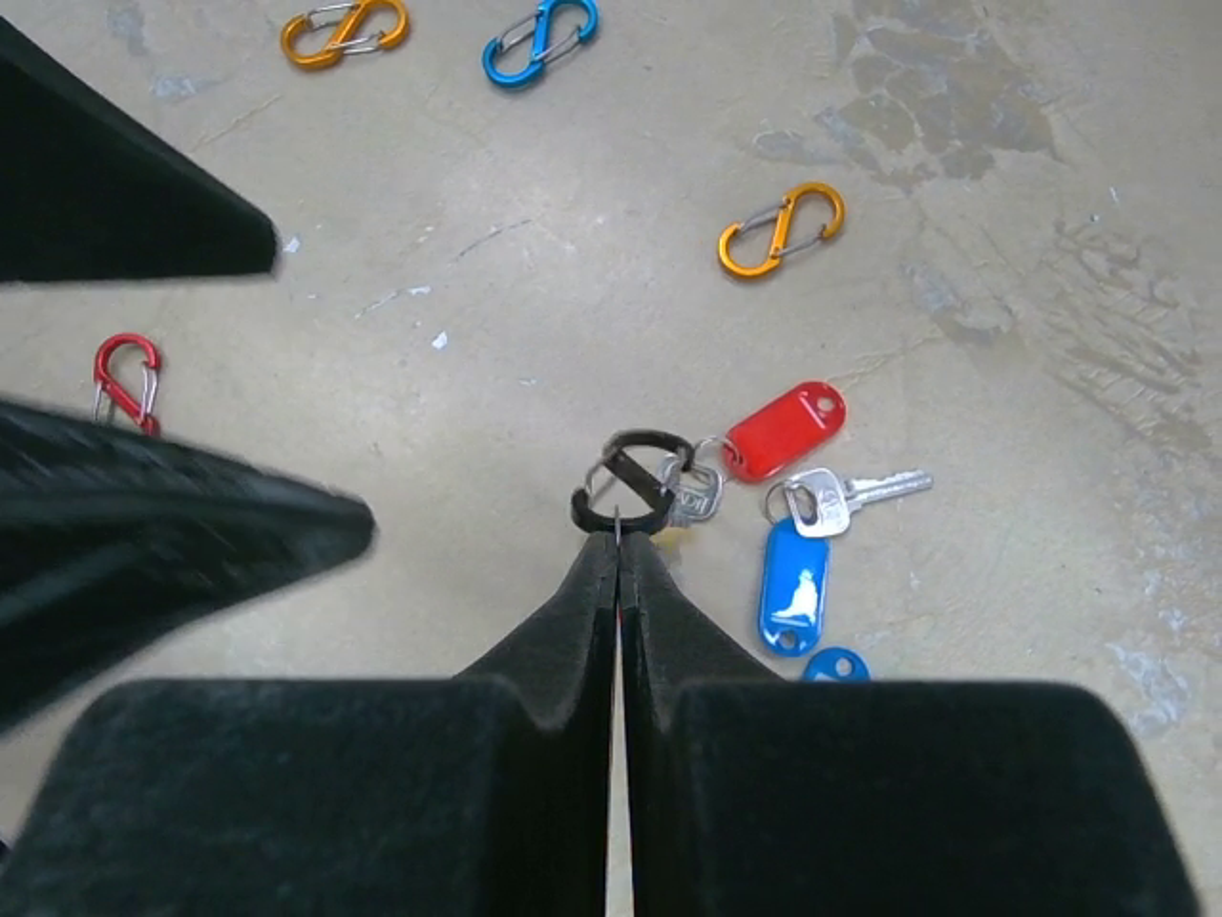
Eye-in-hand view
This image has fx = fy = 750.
- If the camera were level and pointing due north, would the silver key at (837,497) be toward the east or west?
[A] east
[B] west
- A
- Would taping a card over the right half of the image leave the silver key at (837,497) mostly uncovered?
[A] no
[B] yes
- A
- Suppose I mirror this picture across its horizontal axis. Would the red-tagged key at (804,419) then appear on the right or left?
[A] right
[B] left
- A
